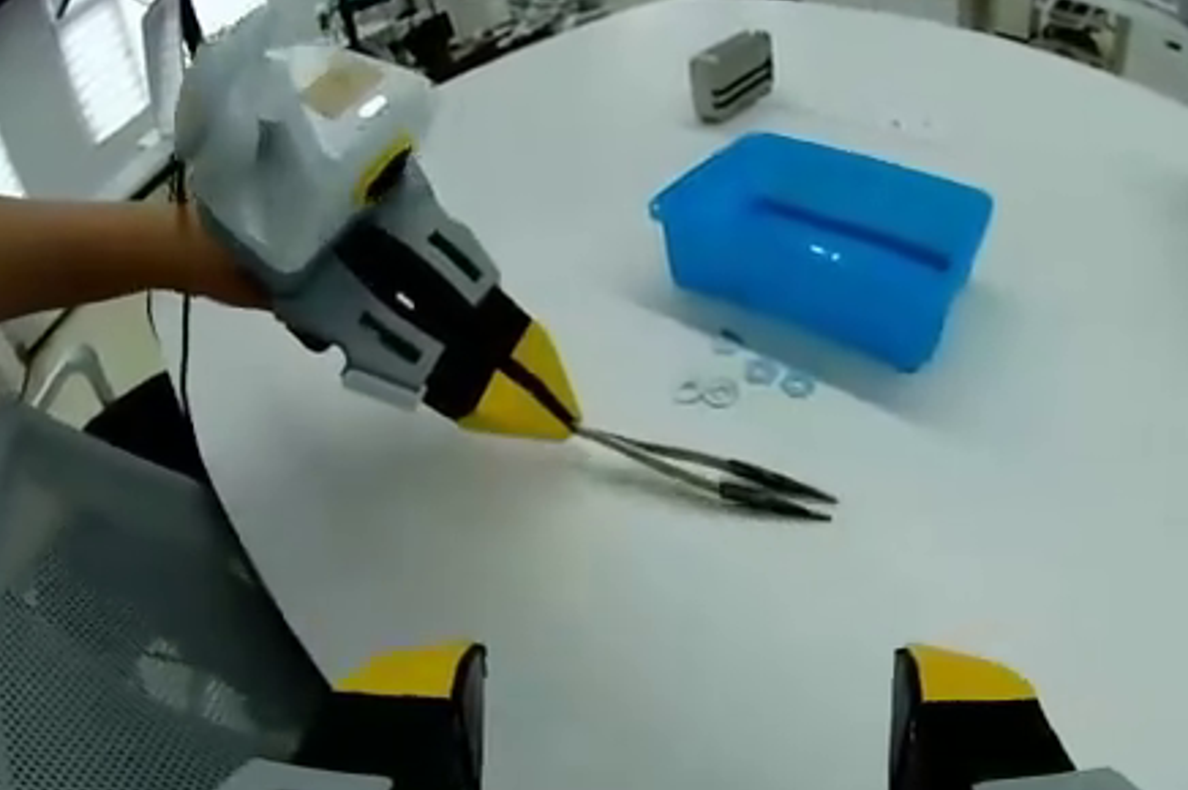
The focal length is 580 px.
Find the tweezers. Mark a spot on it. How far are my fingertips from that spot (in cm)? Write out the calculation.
Where the fingertips would meet: pixel (699, 636), depth ~ 12.5 cm
Tweezers: pixel (758, 491), depth ~ 23.0 cm
Forward = object depth - fingertip depth = 23.0 - 12.5 = 10.5 cm
Right of the fingertips ~ 2.7 cm
Down from the fingertips ~ -1.4 cm
Straight-line distance = sqrt(forward**2 + right**2 + down**2) = sqrt(10.5**2 + 2.7**2 + (-1.4)**2) = 10.9 cm
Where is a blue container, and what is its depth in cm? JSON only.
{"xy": [908, 227], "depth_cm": 32.5}
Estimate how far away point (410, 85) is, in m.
0.141
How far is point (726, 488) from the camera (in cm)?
23.2
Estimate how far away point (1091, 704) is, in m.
0.147
